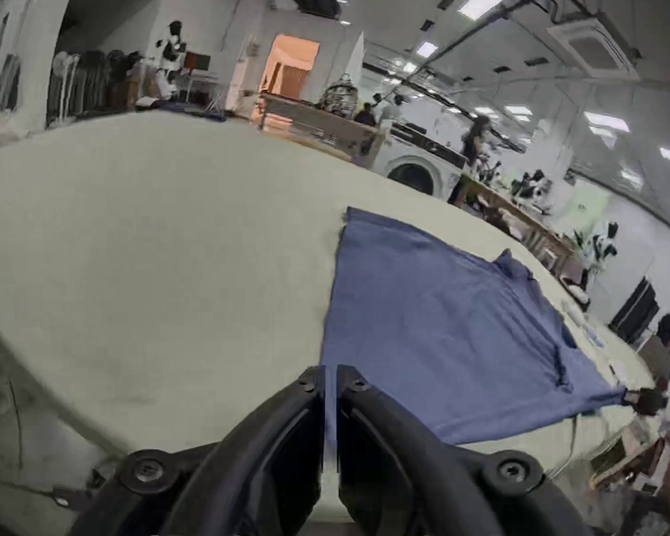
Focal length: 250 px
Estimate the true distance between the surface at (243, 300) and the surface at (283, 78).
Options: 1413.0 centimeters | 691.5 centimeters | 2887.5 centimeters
691.5 centimeters
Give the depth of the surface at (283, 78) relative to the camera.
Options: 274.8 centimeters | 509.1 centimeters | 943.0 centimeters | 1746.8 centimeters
509.1 centimeters
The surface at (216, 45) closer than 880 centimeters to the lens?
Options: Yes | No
Yes
